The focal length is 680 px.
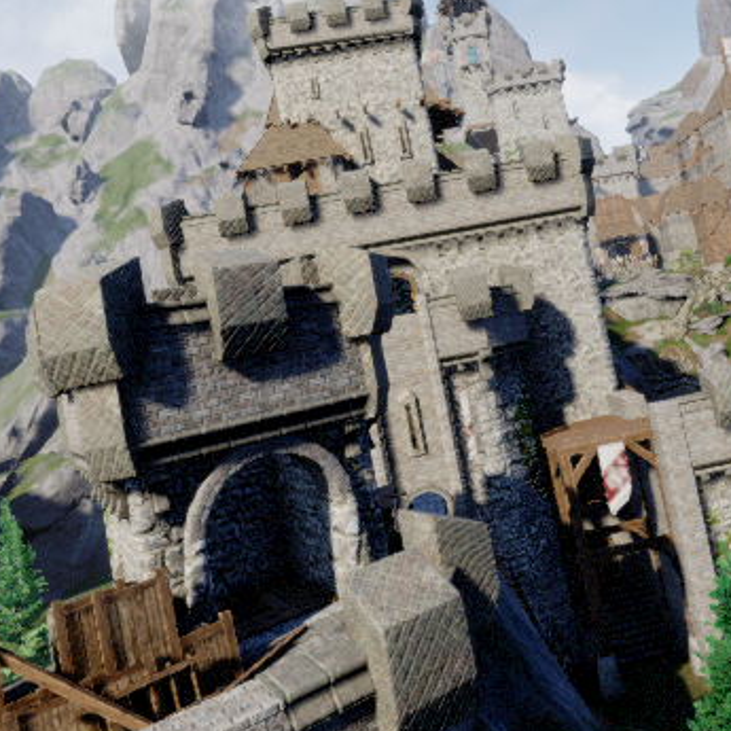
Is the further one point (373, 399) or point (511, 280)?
point (511, 280)

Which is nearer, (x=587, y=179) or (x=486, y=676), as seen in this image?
(x=486, y=676)

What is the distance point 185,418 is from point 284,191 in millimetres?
20738

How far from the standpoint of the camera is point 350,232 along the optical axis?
3251cm

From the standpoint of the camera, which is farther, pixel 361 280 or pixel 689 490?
pixel 689 490

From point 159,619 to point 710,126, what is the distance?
74.7 m

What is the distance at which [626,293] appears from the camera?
6289cm

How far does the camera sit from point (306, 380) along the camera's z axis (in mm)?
14618

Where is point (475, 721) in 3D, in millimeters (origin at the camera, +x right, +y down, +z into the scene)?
(2039, 6231, 12745)

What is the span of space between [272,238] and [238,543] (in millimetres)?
17873

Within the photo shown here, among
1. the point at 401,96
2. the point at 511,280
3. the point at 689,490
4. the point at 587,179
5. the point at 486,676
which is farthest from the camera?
the point at 401,96

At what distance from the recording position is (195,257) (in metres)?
14.2

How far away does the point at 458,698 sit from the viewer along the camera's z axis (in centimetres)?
1029

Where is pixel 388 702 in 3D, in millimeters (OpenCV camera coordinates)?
(389, 4508, 9895)

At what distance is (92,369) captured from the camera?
12.8 m

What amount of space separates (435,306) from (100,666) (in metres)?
18.7

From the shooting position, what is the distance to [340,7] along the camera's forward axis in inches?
1714

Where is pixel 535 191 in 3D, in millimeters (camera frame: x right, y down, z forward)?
(8359, -8608, 31850)

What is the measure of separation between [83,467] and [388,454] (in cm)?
1509

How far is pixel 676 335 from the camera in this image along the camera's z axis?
2260 inches

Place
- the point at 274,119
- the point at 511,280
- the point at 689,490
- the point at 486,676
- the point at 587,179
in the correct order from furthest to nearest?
the point at 274,119 > the point at 587,179 > the point at 511,280 > the point at 689,490 > the point at 486,676

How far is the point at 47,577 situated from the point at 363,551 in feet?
215

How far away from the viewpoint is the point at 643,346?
57353 millimetres
